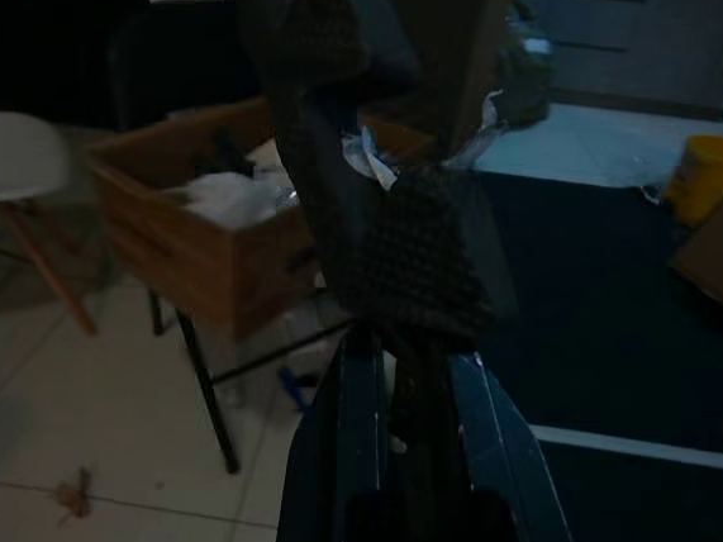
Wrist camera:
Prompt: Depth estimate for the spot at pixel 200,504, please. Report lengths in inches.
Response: 33.4 inches.

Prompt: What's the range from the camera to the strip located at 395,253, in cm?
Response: 8.3 centimeters.

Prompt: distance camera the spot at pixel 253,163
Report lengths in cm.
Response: 69.6 centimeters.

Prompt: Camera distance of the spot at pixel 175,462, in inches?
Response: 35.3 inches.

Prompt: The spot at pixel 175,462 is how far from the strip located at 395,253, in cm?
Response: 94.1 centimeters.

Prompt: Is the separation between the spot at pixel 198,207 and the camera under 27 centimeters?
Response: No.

